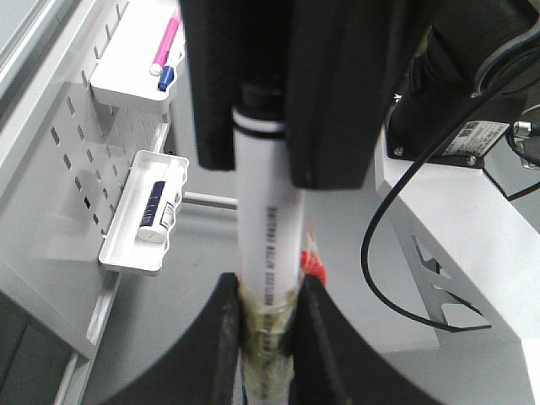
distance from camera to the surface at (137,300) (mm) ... 1067
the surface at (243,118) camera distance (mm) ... 75
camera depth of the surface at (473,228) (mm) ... 397
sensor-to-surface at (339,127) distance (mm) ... 72
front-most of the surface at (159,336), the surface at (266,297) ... surface at (266,297)
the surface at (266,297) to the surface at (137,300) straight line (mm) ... 1063
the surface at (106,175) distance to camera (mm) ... 566
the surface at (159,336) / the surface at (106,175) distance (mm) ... 600
